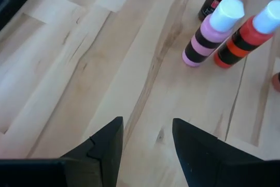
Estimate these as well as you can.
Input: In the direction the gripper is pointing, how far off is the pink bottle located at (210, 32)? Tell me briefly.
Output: 4.1 inches from the fingertips.
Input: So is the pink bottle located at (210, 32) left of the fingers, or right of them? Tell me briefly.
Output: The pink bottle located at (210, 32)? right.
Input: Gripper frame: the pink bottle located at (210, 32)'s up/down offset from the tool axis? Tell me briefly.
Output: Target offset 2.3 inches up.
